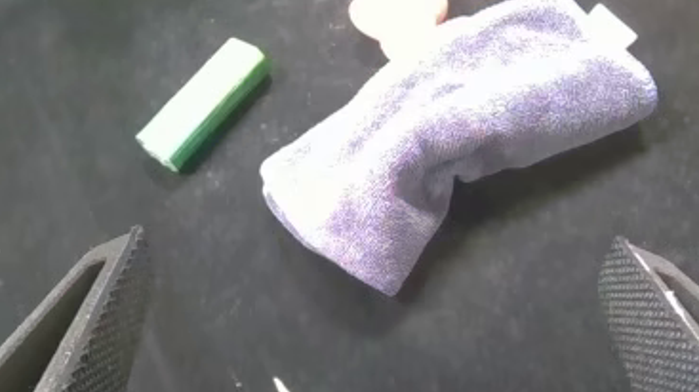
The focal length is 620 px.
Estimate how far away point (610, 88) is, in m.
0.26
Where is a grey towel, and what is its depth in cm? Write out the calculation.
Position in the image: (520, 88)
Endpoints: (303, 241), (592, 36)
Span in pixels = sqrt((592 - 303)**2 + (241 - 36)**2) = 354 px
True span ~ 15.7 cm
Distance = focal length * true span / span in pixels = 620 * 15.7 / 354 = 27.5 cm
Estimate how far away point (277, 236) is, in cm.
30.9
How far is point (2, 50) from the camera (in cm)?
43.1
